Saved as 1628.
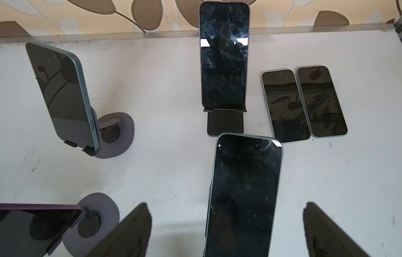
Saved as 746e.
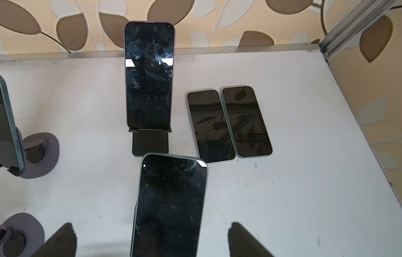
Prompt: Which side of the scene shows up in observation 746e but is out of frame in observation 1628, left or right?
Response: right

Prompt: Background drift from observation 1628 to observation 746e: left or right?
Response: left

